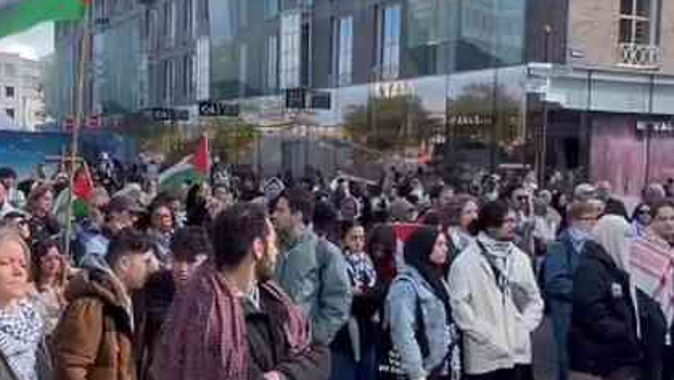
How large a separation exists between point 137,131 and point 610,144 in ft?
109

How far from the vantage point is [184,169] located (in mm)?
11456

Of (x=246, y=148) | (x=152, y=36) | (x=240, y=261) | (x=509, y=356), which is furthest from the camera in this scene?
(x=152, y=36)

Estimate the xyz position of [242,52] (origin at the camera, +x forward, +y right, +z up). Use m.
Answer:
(40.73, -4.29, 6.19)

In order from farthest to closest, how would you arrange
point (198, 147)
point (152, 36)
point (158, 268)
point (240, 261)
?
point (152, 36), point (198, 147), point (158, 268), point (240, 261)

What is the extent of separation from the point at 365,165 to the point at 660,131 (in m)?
8.99

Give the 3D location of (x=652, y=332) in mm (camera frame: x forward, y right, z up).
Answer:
(6203, 2080, -946)

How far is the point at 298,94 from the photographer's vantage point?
28.8m

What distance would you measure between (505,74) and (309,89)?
36.2ft

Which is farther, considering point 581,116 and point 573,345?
point 581,116

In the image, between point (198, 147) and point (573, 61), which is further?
point (573, 61)

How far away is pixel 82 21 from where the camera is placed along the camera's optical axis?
243 inches

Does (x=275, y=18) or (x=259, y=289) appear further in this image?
(x=275, y=18)

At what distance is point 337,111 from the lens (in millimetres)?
32323

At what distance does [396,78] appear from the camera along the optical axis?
29.0 m

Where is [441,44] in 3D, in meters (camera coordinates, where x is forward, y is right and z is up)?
(26.17, 2.94, 4.12)

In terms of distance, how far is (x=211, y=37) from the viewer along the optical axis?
143ft

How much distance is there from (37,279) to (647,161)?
67.3 feet

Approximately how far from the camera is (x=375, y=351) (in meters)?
6.39

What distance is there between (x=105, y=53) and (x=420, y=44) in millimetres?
38657

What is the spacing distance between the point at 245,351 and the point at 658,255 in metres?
3.92

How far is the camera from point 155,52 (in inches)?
2101

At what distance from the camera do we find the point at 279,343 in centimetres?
328
